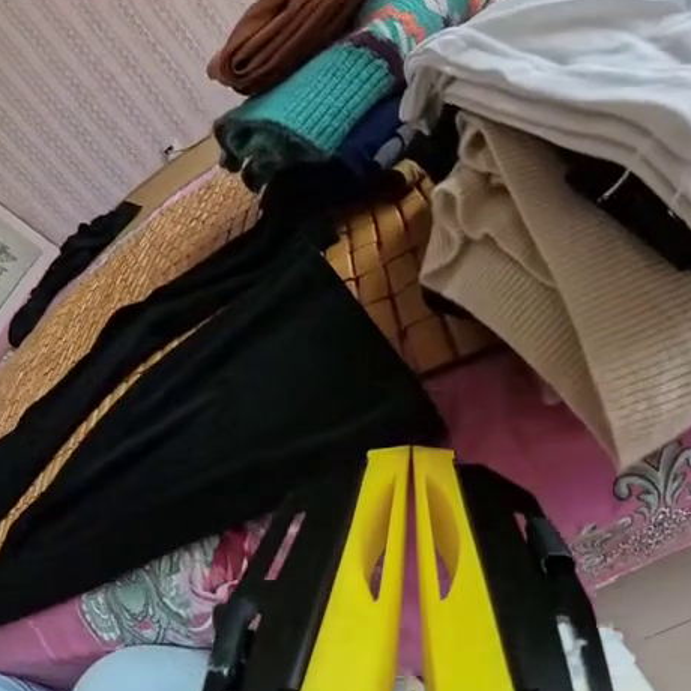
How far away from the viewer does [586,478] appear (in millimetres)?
157

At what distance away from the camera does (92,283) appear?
0.907 meters

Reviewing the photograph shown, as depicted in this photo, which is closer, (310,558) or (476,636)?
(476,636)

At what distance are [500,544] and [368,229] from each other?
1.021 feet

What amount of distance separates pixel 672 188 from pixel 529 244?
0.070 m

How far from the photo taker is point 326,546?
78 mm

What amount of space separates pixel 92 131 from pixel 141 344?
5.850ft

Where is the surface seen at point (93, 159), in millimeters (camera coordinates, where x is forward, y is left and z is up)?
(1694, 1130, 881)

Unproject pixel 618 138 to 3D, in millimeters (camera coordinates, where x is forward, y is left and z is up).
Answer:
(84, -61, 54)

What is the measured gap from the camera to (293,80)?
32.9 cm

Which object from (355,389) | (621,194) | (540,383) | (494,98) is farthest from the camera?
(355,389)

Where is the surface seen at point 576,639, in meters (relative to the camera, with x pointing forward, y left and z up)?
(0.052, -0.039, -0.048)

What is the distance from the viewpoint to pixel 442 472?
0.325 ft

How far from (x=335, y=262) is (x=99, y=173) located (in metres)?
1.938

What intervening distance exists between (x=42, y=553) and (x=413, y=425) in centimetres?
32.6

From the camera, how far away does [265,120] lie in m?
0.324

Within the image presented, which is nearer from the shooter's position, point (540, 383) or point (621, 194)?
point (621, 194)

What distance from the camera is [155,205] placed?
1117 mm

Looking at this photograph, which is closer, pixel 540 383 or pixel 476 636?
pixel 476 636

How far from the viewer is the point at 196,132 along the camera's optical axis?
5.598 ft

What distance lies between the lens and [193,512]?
0.221 meters

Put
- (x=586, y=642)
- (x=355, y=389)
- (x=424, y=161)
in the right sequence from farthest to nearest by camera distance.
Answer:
(x=424, y=161), (x=355, y=389), (x=586, y=642)

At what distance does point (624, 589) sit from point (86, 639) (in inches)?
25.95
